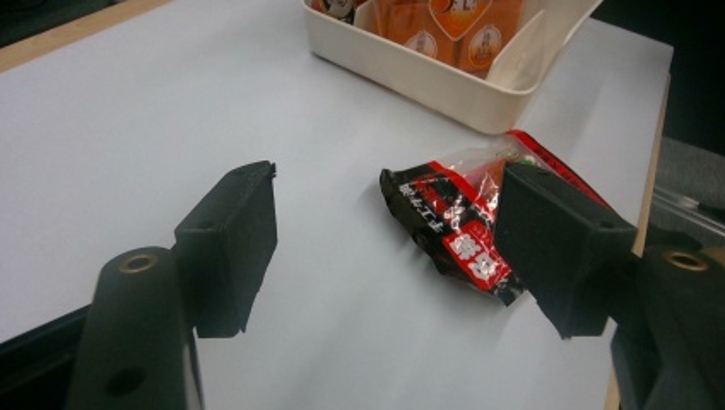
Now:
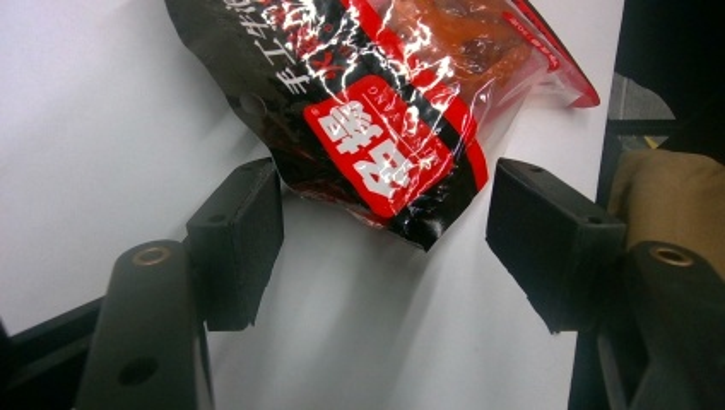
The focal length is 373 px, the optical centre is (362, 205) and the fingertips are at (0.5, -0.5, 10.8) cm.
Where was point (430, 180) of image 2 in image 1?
[507, 271]
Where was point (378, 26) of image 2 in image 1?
[476, 196]
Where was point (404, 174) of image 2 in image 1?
[494, 269]
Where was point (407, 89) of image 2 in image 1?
[492, 226]
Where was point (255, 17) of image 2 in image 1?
[416, 197]
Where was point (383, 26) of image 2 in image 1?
[479, 196]
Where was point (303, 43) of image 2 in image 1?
[439, 207]
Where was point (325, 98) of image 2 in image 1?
[452, 233]
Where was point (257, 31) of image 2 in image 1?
[418, 204]
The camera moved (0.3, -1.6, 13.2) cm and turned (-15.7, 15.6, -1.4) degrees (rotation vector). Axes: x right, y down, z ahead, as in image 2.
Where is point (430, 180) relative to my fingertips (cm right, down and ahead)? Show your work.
Same point in image 1: (507, 271)
Lens distortion: small
Without the rotation = (507, 271) rotated by (15.7, -15.6, 1.4) degrees = (397, 169)
Parallax in x = 397 - 430 = -33 px
Pixels from centre = 397 - 362 = 35 px
Depth = (focal length * move right - pixels from centre * move ahead) / parallax = (373 * 0.3 - 35 * 13.2) / (-33) = (111.9 - 462) / (-33) = -350.1 / (-33) = 10.6 cm
Right of the camera = (x - centre x) * depth / focal length = (430 - 362) * 10.6 / 373 = 1.9 cm
Down from the camera = (y - centre y) * depth / focal length = (180 - 205) * 10.6 / 373 = -0.7 cm
Offset = (right, down, depth) - fingertips = (1.9, -0.7, 10.6) - (0.5, -0.5, 10.8) = (1.4, -0.2, -0.2) cm
Would closing now pinch that exact spot? yes
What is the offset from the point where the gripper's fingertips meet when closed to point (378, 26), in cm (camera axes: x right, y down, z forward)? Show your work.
Same point in image 1: (476, 196)
Lens distortion: small
Without the rotation = (476, 196) rotated by (15.7, -15.6, 1.4) degrees = (375, 94)
Parallax in y = 94 - 26 = 68 px
Pixels from centre = 94 - 205 = -111 px
Depth = (focal length * move down - pixels from centre * move ahead) / parallax = (373 * (-1.6) - (-111) * 13.2) / 68 = (-596.8 - (-1465.2)) / 68 = 868.4 / 68 = 12.8 cm
Right of the camera = (x - centre x) * depth / focal length = (378 - 362) * 12.8 / 373 = 0.5 cm
Down from the camera = (y - centre y) * depth / focal length = (26 - 205) * 12.8 / 373 = -6.1 cm
Offset = (right, down, depth) - fingertips = (0.5, -6.1, 12.8) - (0.5, -0.5, 10.8) = (0.0, -5.6, 2.0) cm
Would closing now pinch that exact spot? no
